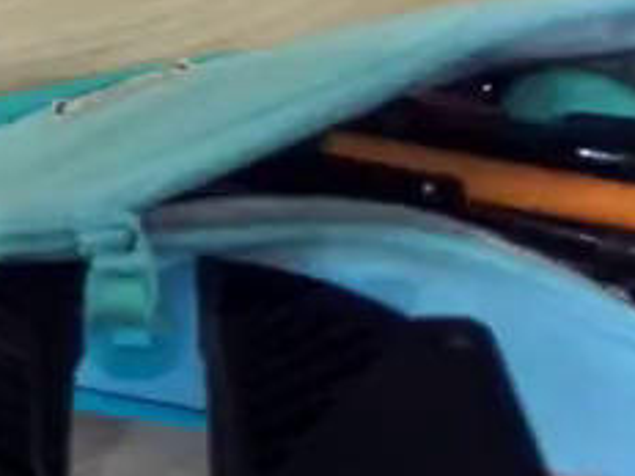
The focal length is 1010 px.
distance between the spot at pixel (x=306, y=411) and the spot at pixel (x=144, y=39) (inches)	6.2
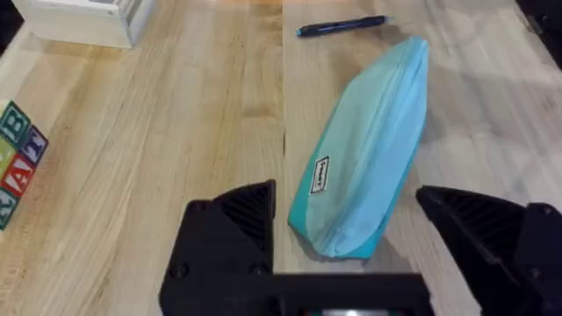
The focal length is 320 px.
distance between the spot at pixel (x=419, y=96) and the spot at pixel (x=359, y=252) (inches)	5.5
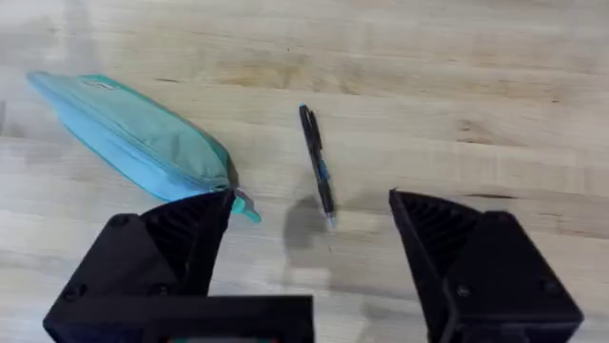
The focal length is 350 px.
distance between the spot at pixel (x=448, y=27) and the spot at pixel (x=324, y=172) (inches)	9.1
